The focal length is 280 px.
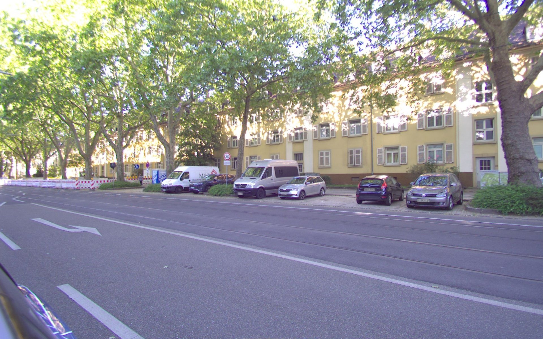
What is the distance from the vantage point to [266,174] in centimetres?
1861

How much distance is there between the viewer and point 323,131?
30.6 meters

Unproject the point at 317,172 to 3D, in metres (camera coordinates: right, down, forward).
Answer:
(5.44, 0.43, 30.74)

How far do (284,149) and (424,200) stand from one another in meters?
22.3

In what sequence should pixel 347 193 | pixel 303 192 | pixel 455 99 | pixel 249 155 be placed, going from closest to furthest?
pixel 303 192 → pixel 347 193 → pixel 455 99 → pixel 249 155

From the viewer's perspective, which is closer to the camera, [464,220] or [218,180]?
[464,220]

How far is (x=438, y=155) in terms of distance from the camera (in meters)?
22.8

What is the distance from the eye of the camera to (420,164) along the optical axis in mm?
24493

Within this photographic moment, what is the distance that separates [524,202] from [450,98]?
50.8ft

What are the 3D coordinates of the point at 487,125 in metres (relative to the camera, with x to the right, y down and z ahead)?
(18.39, -3.49, 23.52)

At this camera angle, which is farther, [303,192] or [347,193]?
[347,193]

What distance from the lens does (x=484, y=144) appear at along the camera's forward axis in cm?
2161

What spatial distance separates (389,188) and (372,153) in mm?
13898

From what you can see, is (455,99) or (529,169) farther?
(455,99)

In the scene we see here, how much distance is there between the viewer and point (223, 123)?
132 feet

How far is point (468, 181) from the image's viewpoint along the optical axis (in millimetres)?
22093

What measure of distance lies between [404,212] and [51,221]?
507 inches

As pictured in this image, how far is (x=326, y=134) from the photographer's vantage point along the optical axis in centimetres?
3055

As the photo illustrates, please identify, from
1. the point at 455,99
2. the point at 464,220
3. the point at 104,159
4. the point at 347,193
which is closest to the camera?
the point at 464,220

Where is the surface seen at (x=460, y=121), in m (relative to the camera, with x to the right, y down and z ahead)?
(15.44, -3.62, 22.53)

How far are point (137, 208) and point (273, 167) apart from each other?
9570 mm

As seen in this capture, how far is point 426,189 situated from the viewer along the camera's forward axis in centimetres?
1220

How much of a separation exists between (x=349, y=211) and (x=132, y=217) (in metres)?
8.27
